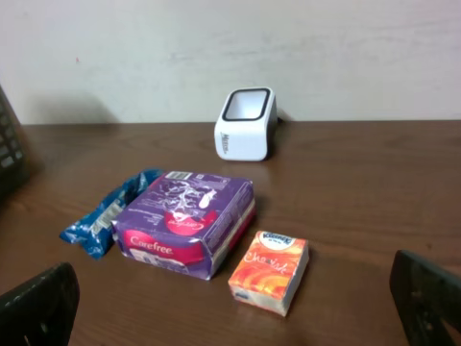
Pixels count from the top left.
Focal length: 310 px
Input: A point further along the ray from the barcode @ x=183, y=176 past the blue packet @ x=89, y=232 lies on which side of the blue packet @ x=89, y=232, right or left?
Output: left
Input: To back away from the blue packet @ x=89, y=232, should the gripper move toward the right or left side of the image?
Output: right
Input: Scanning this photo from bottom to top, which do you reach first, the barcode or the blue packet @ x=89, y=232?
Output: the blue packet
